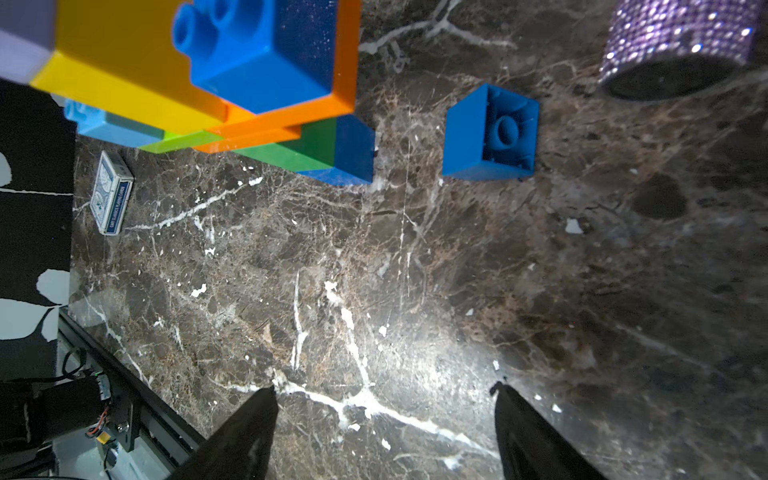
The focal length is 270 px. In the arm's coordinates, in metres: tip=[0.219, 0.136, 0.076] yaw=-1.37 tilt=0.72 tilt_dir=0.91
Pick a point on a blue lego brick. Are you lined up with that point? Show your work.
Blue lego brick: at (492, 129)
Where the gripper would land if lowered straight down: (441, 349)
Offset right in the image ≈ 0.032 m
Offset up in the image ≈ 0.102 m
Image right, in the arm's axes = (cos(yaw), sin(yaw)) = (cos(-1.37), sin(-1.37)) = (0.199, -0.980)
Image up, in the arm's axes = (-sin(yaw), cos(yaw)) = (0.980, 0.199)
Move = offset right × image right + offset up × image up = 0.032 × (0.199, -0.980) + 0.102 × (0.980, 0.199) = (0.106, -0.011) m
New position = tip + move = (0.219, 0.136) + (0.106, -0.011) = (0.325, 0.125) m
Distance to move = √(0.106² + (-0.011)²) = 0.107 m
Lined up (within 0.02 m)? 0.107 ≥ 0.02, so no
